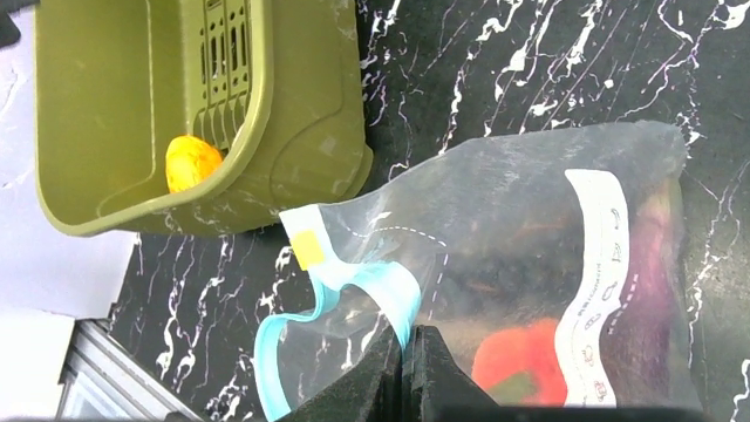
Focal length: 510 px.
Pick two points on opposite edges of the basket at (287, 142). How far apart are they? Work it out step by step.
Actual span ≈ 29.7 cm
Edge pixels: (35, 113), (362, 110)
Apparent span = √((362 - 35)² + (113 - 110)²) = 327 px
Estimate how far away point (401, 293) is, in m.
0.165
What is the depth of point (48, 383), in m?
0.687
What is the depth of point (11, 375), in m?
0.643
